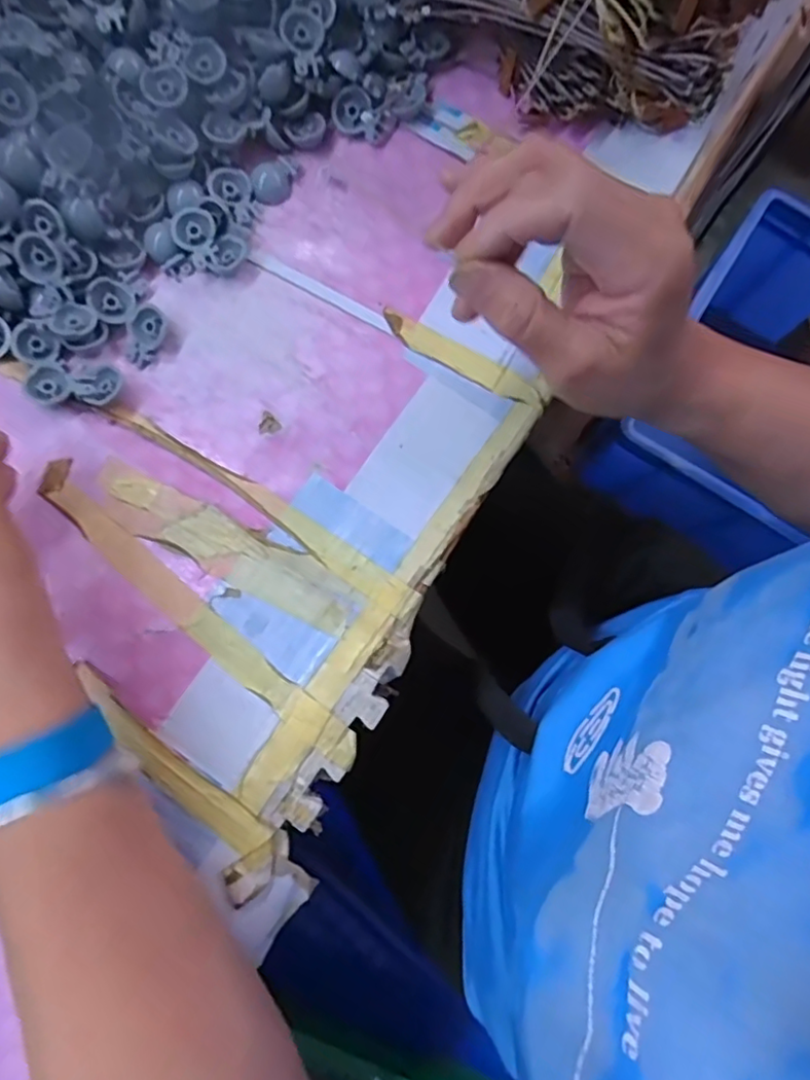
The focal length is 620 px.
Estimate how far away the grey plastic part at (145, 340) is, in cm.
34.7
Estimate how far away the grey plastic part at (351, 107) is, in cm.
37.4
